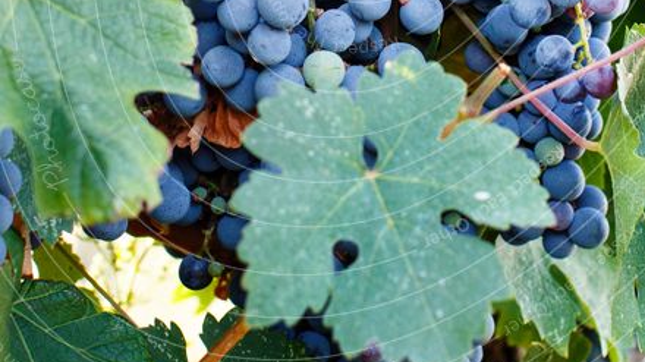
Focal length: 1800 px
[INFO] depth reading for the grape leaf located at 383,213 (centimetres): 51
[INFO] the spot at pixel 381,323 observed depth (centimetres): 50
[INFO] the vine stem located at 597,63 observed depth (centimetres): 56
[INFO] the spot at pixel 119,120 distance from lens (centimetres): 51
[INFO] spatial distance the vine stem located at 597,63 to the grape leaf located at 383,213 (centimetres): 9
